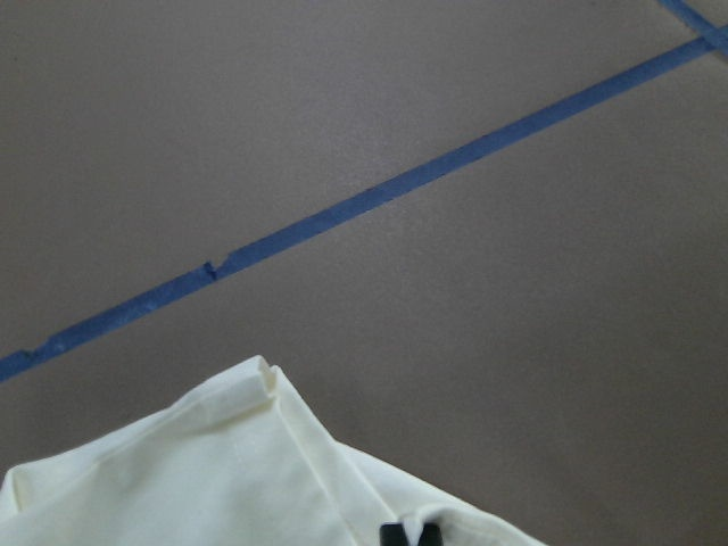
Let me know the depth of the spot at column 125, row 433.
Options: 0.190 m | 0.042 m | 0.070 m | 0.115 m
0.190 m
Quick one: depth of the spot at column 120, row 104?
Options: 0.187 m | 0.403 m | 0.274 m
0.274 m
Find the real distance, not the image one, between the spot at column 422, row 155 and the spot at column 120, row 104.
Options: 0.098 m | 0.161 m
0.161 m
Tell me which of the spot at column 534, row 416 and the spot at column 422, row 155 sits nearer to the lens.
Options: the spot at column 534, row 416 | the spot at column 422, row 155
the spot at column 534, row 416
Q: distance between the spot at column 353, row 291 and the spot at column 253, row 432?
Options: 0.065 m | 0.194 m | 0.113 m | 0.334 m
0.065 m
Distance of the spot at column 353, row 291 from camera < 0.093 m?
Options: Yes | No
No
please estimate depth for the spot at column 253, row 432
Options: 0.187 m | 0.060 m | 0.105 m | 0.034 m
0.187 m
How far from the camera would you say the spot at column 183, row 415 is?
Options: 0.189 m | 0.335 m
0.189 m
